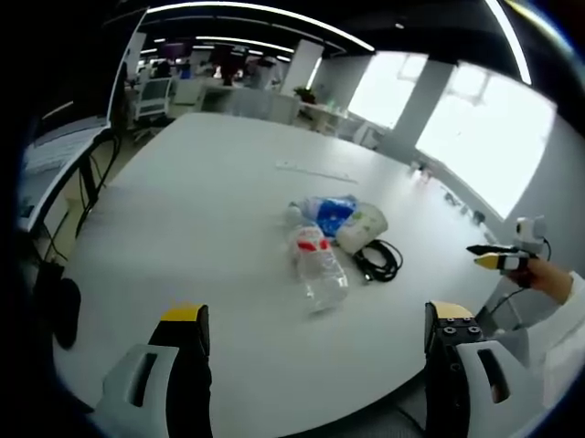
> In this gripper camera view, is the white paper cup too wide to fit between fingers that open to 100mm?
No
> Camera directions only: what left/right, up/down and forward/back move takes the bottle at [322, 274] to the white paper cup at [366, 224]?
83mm right, then 67mm up, then 78mm forward
